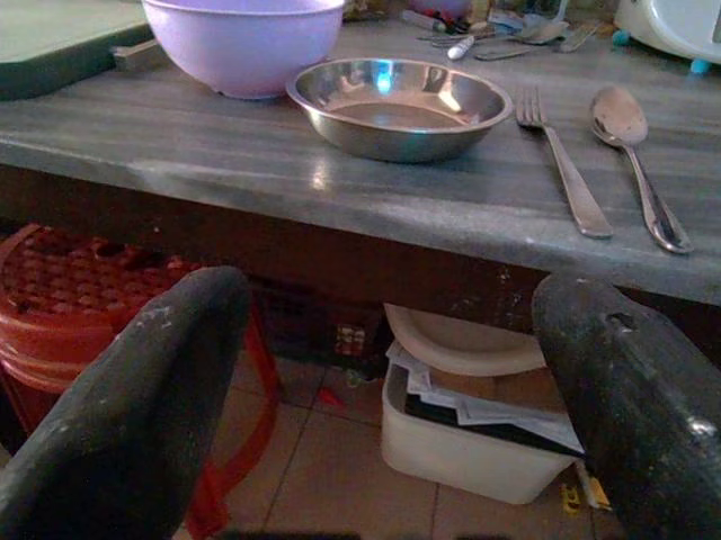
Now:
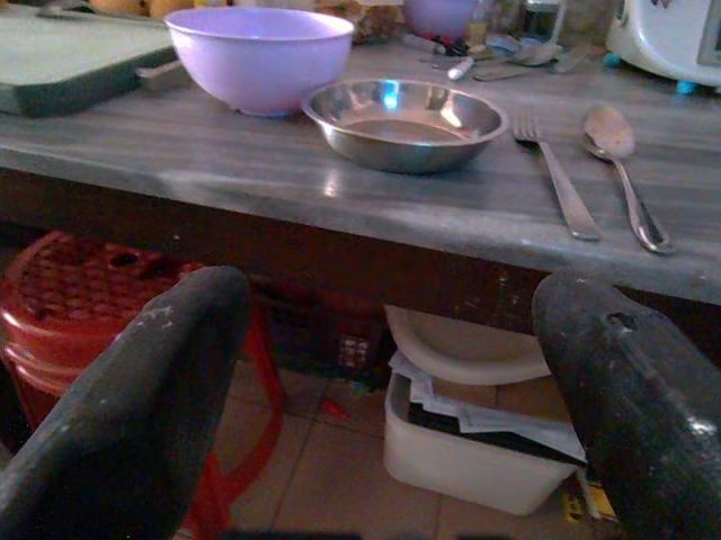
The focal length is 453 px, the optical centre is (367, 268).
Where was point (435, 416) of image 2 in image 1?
[433, 408]
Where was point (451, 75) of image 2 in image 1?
[450, 55]
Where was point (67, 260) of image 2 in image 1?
[51, 250]
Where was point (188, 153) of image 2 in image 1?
[164, 141]
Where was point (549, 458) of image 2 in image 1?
[548, 450]
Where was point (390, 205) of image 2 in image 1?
[382, 198]
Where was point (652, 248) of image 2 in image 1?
[669, 247]
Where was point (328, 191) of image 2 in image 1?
[314, 183]
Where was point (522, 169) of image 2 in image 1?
[526, 157]
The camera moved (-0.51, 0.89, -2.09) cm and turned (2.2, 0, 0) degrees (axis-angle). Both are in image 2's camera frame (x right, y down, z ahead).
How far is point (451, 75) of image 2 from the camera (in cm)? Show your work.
Match in image 1: (450, 55)
Lens distortion: small
With the camera's turn undone = (450, 55) rotated by (-2.2, 0, 0) degrees = (449, 76)
Disparity in x = 449 − 451 = -2 px, too small to triangulate
Depth by eye ≈ 50.0 cm
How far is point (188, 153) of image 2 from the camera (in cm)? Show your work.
Match in image 1: (164, 141)
Lens distortion: small
With the camera's turn undone = (164, 141) rotated by (-2.2, 0, 0) degrees = (166, 160)
Disparity in x = 166 − 188 = -22 px
Pixels from centre = 166 − 367 = -201 px
Depth = (focal length × move right − pixels from centre × move ahead) ÷ disparity = (453 × (-0.51) − (-201) × (-2.09)) ÷ (-22) = (-231.03 − 420.09) ÷ (-22) = -651.12 ÷ (-22) = 29.6 cm
